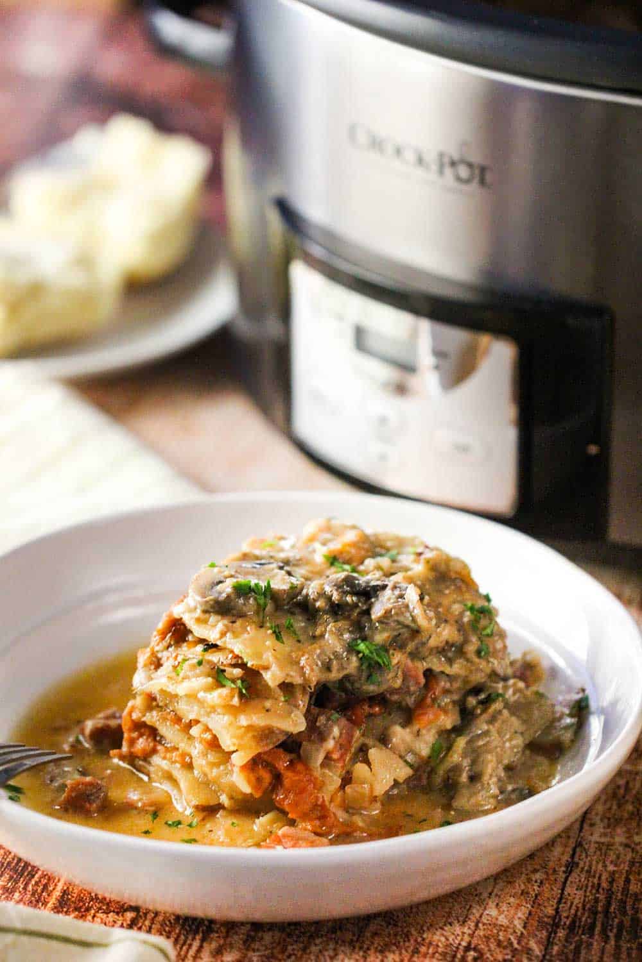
[request] How far into the scene is the digital display screen, counting from the camera? Answer in cm. Just the number.
[reply] 88.1
[request] What would the crock pot control panel measure tip to tip? Answer in cm. Just the number.
[reply] 12.1
